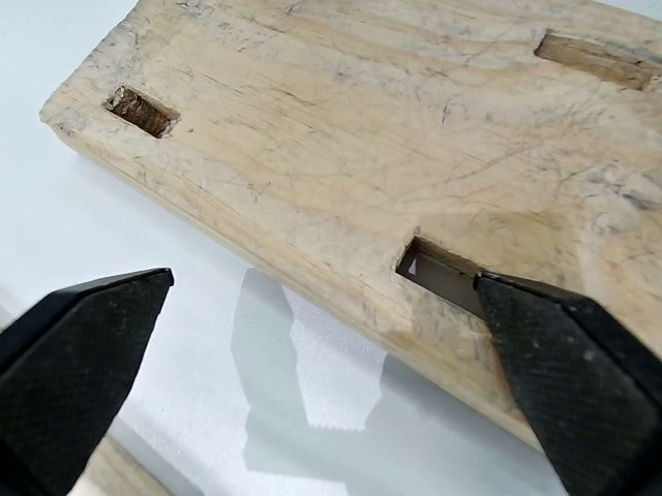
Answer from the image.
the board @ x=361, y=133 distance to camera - 10.7 centimetres
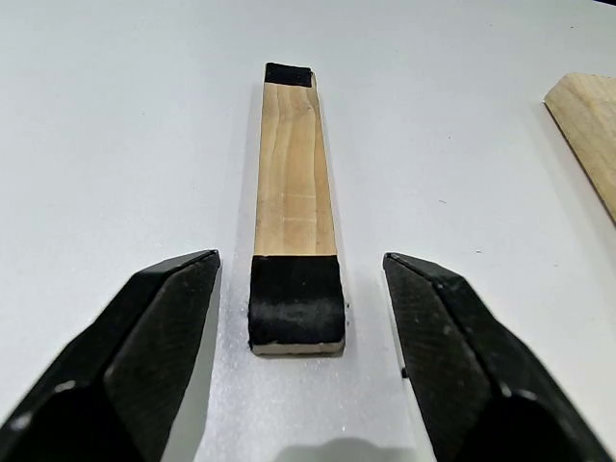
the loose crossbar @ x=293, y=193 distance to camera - 10.2 centimetres
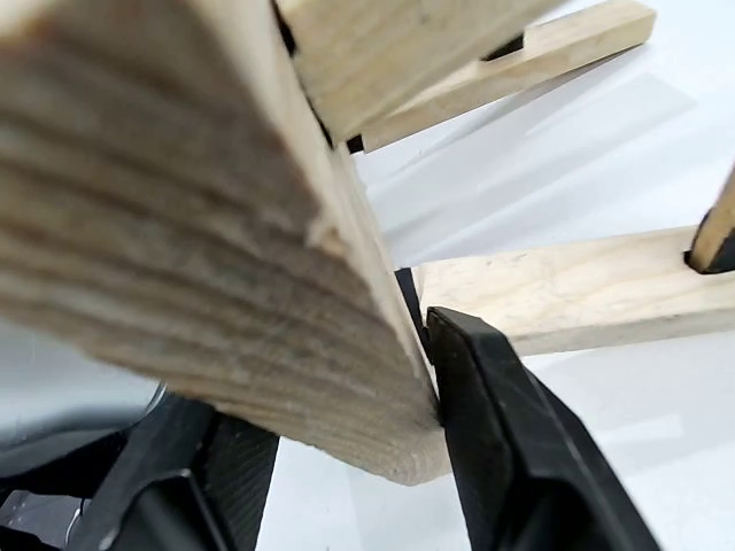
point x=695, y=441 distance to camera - 12.3 centimetres
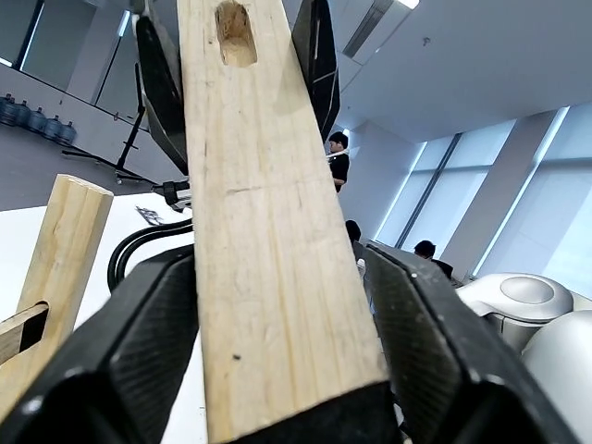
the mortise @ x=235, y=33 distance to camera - 11.4 centimetres
